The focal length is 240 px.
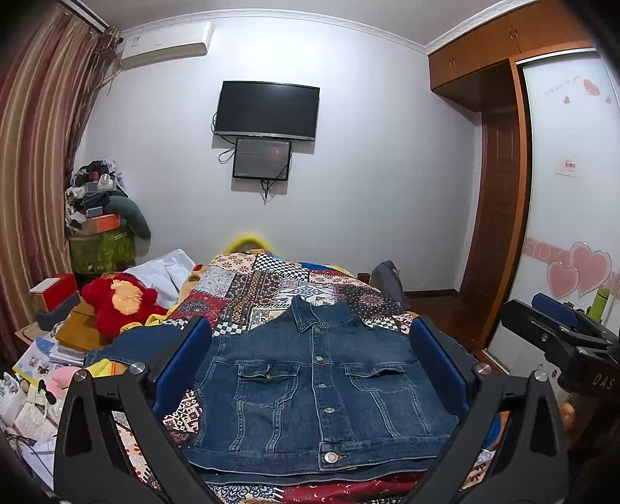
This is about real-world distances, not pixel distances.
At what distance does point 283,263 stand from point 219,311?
1.446 ft

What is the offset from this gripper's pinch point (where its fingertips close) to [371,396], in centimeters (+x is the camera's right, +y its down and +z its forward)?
(10.2, 21.7, 21.5)

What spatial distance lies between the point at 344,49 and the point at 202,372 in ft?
7.565

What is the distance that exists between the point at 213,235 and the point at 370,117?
5.195ft

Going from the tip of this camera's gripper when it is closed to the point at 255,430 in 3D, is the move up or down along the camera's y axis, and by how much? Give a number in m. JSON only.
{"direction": "down", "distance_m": 0.248}

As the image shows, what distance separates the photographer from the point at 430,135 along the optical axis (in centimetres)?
181.9

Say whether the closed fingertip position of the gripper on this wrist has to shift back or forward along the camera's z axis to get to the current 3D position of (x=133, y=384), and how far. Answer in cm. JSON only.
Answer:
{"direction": "back", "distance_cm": 7.6}

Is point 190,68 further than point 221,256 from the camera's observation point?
Yes

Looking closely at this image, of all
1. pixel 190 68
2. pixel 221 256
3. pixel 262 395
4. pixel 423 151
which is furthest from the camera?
pixel 423 151

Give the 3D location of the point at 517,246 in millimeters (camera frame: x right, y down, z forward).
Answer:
(1186, -18, 1000)

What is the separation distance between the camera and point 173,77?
133.1 cm

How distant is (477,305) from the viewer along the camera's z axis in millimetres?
1877

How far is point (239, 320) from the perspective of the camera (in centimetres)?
65.8

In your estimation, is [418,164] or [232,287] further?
[418,164]

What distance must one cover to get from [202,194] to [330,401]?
1713 mm

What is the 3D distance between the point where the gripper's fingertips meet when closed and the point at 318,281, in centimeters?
88.8

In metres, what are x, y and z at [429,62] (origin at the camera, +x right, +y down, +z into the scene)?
(1.172, -1.859, 1.601)

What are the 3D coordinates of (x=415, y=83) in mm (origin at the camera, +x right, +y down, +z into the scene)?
(967, -1545, 1666)

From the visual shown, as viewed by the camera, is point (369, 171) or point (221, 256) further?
point (369, 171)

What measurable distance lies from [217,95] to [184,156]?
1.802 ft

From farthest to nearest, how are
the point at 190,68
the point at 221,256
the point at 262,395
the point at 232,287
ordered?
the point at 190,68 → the point at 221,256 → the point at 232,287 → the point at 262,395

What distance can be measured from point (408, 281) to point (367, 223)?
0.740 metres

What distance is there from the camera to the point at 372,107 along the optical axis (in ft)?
5.519

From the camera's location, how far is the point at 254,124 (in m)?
1.531

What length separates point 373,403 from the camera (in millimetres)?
318

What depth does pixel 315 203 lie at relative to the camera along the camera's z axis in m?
1.822

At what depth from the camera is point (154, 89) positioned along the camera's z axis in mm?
1323
